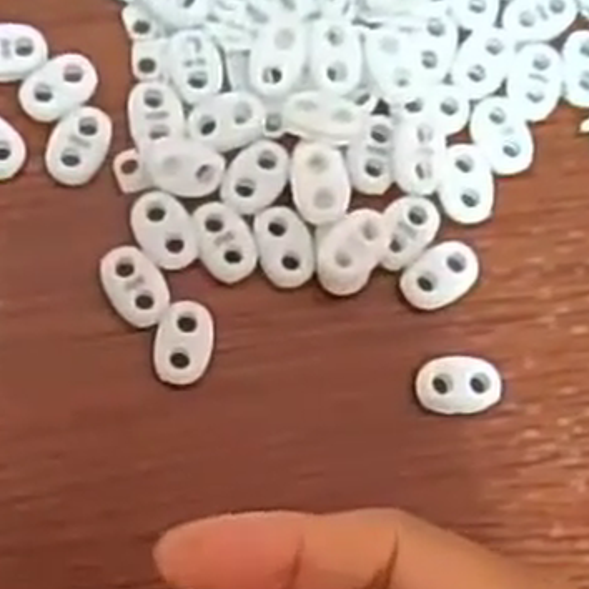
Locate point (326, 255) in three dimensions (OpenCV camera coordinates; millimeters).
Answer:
(8, -10, 345)

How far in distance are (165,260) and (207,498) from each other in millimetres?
65

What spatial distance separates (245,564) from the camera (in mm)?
236

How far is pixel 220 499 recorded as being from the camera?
33.7 centimetres

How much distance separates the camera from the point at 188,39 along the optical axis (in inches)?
14.24

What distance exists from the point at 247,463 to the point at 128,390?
37 mm

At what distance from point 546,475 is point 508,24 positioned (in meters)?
0.13

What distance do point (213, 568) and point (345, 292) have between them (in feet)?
0.42

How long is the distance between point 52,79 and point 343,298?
0.331ft

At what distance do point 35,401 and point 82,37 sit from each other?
4.09 inches

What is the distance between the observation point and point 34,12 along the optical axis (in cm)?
35.9

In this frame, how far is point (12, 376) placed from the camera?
0.33 m

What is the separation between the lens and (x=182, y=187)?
0.35 meters

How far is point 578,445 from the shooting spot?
35.3 cm

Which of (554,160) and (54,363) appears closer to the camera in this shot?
(54,363)

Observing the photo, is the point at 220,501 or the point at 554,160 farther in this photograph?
the point at 554,160

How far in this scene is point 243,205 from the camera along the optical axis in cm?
35.1

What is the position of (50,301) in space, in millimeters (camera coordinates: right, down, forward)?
(-66, 2, 337)

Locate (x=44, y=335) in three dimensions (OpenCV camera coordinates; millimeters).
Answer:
(-67, 11, 335)

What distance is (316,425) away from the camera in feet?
1.12
